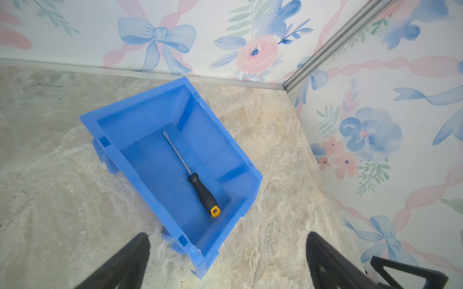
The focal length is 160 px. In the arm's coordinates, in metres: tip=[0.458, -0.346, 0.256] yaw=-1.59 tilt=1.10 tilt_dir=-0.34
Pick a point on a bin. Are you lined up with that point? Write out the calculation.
Bin: pixel (140, 160)
Spot straight below the gripper: (175, 242)
Error right in the picture ≈ -0.054 m
Error up in the picture ≈ 0.116 m
Picture right, in the arm's axes = (cos(yaw), sin(yaw)) = (cos(-1.59), sin(-1.59)) = (-0.019, -1.000)
Picture up, in the arm's axes = (-sin(yaw), cos(yaw)) = (1.000, -0.019)
Move = error right * picture right + error up * picture up = -0.054 * (-0.019, -1.000) + 0.116 * (1.000, -0.019) = (0.117, 0.052) m
Goal = tip + move = (0.458, -0.346) + (0.117, 0.052) = (0.575, -0.294) m
Length of the move = sqrt(0.117^2 + 0.052^2) = 0.128 m
Lined up (within 0.02 m)? 0.128 >= 0.02, so no
